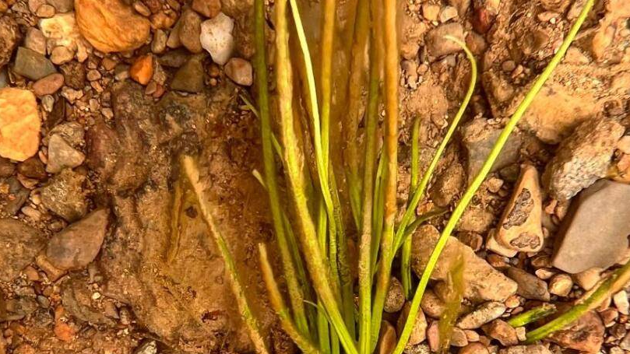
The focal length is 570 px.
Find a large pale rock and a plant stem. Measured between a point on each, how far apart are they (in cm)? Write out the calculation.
Large pale rock: at (468, 262), depth: about 13.6 cm
Plant stem: at (489, 165), depth: about 11.8 cm
Offset across the image: about 2.3 cm
Depth offset = 13.6 - 11.8 = 1.8 cm
Straight-line distance = sqrt(offset across the image^2 + depth offset^2) = sqrt(2.3^2 + 1.8^2) = 2.9 cm
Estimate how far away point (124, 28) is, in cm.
13.8
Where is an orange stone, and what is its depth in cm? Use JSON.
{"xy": [16, 124], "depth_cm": 13.7}
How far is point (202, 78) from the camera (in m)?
0.142
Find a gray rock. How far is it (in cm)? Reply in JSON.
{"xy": [599, 226], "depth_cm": 12.8}
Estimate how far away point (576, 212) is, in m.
0.129
